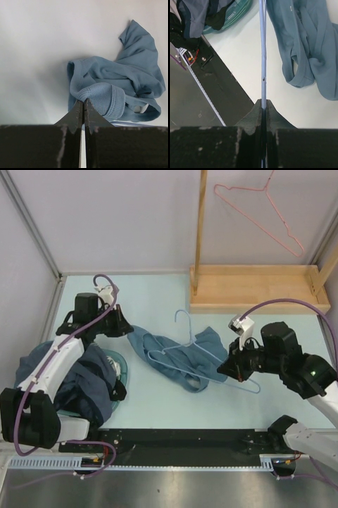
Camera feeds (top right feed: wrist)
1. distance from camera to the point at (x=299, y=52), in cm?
Roughly 32.5 centimeters.
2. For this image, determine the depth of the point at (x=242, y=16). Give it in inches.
Close to 18.1 inches.
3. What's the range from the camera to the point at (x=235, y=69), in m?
Around 0.458 meters.
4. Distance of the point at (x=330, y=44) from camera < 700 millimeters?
Yes.
